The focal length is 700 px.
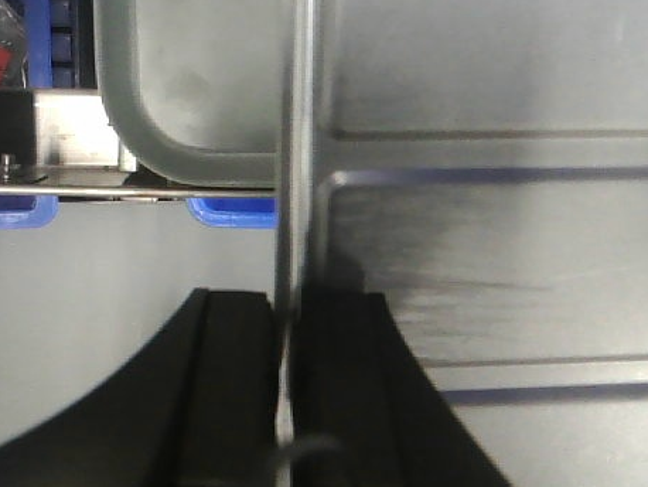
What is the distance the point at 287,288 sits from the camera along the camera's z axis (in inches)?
4.79

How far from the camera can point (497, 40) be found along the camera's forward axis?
4.98 inches

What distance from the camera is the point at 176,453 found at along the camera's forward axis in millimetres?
78

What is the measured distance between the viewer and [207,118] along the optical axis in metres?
0.261

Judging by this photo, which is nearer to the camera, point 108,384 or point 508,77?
point 108,384

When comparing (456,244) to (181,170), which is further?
(181,170)

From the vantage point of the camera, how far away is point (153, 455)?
0.072 meters

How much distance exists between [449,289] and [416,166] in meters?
0.026

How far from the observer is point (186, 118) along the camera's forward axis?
0.259 metres

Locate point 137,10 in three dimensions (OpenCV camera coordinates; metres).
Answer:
(-0.068, -0.085, 0.248)

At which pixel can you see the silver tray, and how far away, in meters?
[517, 94], 0.130 meters

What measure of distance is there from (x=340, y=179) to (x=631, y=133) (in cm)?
5.7

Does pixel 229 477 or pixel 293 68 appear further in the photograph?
pixel 293 68

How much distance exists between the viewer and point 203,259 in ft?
3.525

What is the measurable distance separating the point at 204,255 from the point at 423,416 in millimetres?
1014

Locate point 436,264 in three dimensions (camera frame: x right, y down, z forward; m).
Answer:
(0.021, 0.004, 0.137)

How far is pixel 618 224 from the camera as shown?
5.62 inches

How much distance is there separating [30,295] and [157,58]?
88.0 centimetres
